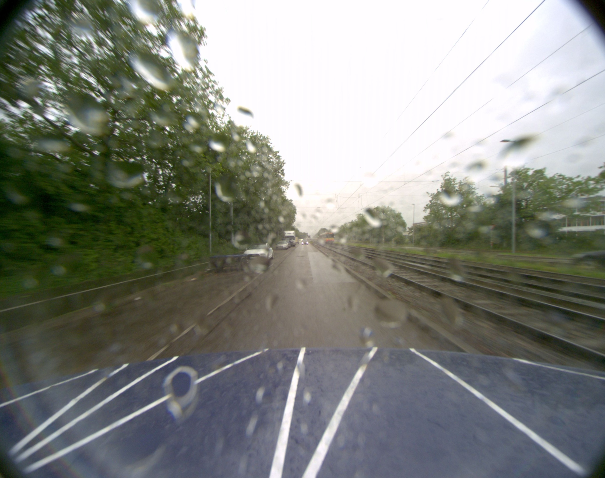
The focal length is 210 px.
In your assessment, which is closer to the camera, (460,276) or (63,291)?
(63,291)

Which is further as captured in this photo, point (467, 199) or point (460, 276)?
point (467, 199)

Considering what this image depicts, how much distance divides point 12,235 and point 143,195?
8.50 metres

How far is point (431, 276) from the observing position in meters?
9.13

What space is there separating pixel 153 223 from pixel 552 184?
41.1 meters

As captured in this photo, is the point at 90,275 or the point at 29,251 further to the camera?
the point at 90,275

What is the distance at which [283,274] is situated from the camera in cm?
1036

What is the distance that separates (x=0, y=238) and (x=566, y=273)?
1890cm

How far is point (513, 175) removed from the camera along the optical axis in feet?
88.4

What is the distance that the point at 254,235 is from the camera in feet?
118

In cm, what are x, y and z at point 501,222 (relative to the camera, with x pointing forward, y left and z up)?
(2862, -2662, 252)

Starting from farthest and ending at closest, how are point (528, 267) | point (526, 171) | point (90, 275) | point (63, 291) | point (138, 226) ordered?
point (526, 171)
point (138, 226)
point (528, 267)
point (90, 275)
point (63, 291)

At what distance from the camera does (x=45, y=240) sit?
24.2 ft

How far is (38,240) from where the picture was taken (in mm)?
7027

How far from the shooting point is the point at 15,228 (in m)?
6.46

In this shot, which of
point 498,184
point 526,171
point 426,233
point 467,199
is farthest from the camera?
point 426,233

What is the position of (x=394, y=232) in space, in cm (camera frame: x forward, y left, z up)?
(7659, -3272, 316)

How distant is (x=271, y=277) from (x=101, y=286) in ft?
21.9

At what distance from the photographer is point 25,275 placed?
6.68 metres

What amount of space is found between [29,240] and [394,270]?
1457 centimetres

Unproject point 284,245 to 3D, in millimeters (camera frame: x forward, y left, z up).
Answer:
(34185, 3027, -601)

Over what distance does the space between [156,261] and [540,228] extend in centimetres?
4133

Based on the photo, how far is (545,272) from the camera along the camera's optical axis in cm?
857
